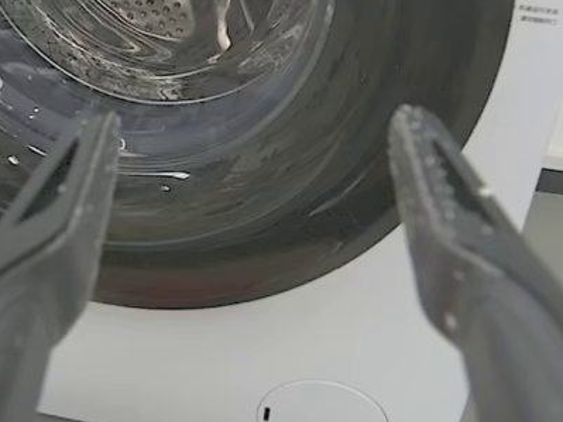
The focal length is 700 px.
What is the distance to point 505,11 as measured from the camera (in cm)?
36.5

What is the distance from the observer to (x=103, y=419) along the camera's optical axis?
70.6 centimetres

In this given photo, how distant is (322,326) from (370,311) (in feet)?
0.144

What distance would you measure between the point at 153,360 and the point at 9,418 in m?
0.586

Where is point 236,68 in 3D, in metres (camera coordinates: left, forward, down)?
(0.033, 0.490, -0.103)

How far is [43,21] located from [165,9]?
9.8cm

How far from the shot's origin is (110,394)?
68.0 centimetres

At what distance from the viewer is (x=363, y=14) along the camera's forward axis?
0.404m

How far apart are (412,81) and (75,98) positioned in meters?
0.262

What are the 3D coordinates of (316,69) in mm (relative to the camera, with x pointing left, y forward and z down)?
(-22, 434, -90)

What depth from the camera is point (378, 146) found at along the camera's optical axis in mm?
436

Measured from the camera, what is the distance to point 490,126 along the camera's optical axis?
0.462 metres

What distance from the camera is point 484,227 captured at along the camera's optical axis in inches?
3.46

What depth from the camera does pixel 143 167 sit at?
503 mm

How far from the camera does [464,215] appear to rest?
90 mm

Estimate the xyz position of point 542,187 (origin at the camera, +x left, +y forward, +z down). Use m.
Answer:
(-0.430, 1.181, -0.044)

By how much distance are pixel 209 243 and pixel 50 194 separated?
1.340 feet
